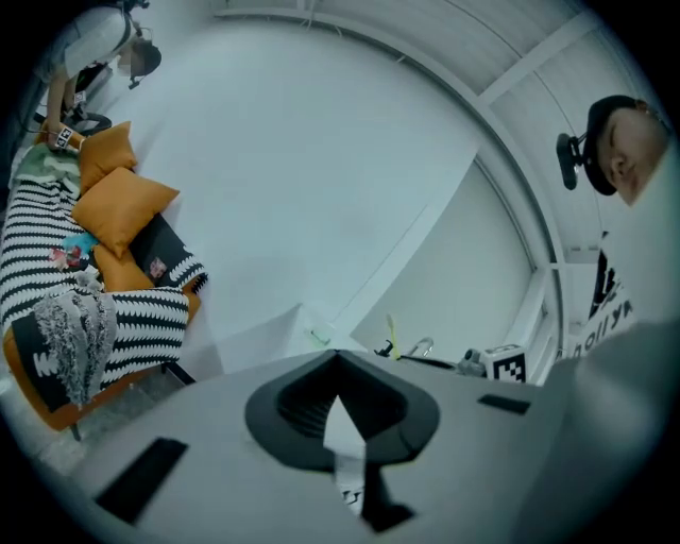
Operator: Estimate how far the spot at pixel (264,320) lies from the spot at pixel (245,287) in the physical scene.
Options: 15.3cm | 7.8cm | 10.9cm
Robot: 15.3cm
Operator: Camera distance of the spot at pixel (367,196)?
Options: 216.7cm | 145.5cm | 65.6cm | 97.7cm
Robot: 65.6cm
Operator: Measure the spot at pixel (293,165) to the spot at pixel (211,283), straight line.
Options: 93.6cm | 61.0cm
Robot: 61.0cm
